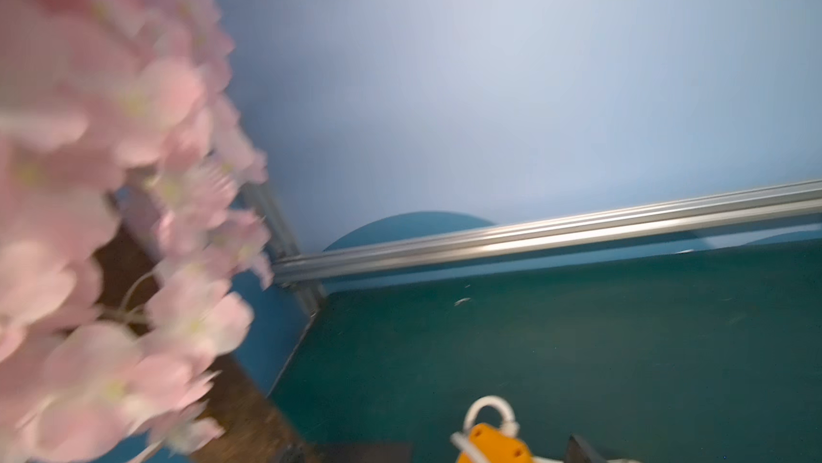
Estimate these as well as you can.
To bring the tool in line with the brown tree trunk, nudge it left.
The approach depth from the fingertips to the brown tree trunk is about 6.7 cm.
